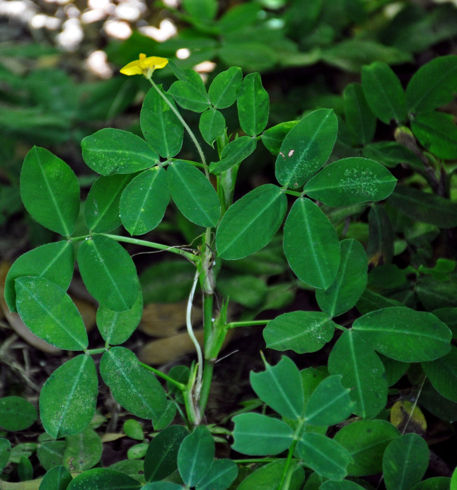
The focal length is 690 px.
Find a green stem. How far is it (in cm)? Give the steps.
Position in the image: (185, 126)
Edges: (151, 78), (208, 179)
Span in pixels = sqrt((208 - 151)^2 + (179 - 78)^2) = 116 px
Physical span: about 4.0 cm
Depth = focal length * physical span / span in pixels = 690 * 4.0 / 116 = 23.8 cm
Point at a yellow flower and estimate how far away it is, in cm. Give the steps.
Position in the image: (144, 65)
Edges: (120, 71), (167, 60)
Span in pixels = sqrt((167 - 120)^2 + (71 - 60)^2) = 48 px
Physical span: about 1.7 cm
Depth = focal length * physical span / span in pixels = 690 * 1.7 / 48 = 24.4 cm
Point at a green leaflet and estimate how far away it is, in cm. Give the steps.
Position in the image: (404, 334)
Edges: (353, 323), (448, 343)
Span in pixels = sqrt((448 - 353)^2 + (343 - 323)^2) = 97 px
Physical span: about 3.4 cm
Depth = focal length * physical span / span in pixels = 690 * 3.4 / 97 = 24.2 cm
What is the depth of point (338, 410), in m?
0.210
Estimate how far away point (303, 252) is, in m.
0.232
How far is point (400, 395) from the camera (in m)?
0.271
